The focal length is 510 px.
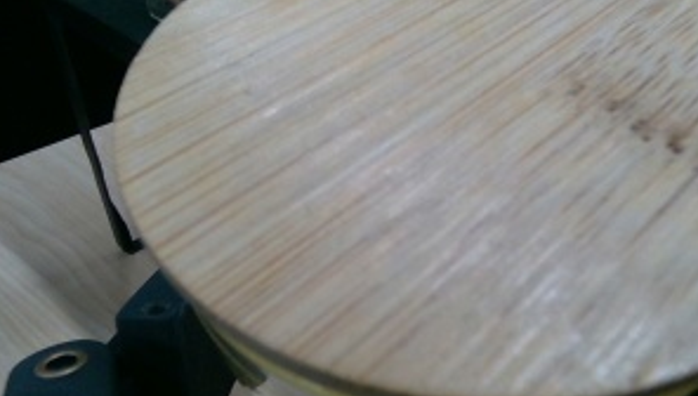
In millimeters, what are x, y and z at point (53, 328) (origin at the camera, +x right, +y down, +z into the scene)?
(-187, 83, 331)

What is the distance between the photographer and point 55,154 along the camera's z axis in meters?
0.494

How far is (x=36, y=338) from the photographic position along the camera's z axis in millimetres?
326

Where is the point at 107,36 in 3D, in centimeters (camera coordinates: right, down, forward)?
(-12.5, -8.3, 27.6)

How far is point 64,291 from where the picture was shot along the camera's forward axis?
357 millimetres

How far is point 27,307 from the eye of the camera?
0.345m

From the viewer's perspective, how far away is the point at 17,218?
0.417 metres

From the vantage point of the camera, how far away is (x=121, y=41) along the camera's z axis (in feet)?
0.875

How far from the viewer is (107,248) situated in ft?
1.287

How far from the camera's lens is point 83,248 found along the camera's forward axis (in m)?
0.392

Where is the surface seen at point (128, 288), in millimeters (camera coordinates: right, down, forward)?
(-152, 63, 360)

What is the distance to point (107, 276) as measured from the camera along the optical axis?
1.209 feet
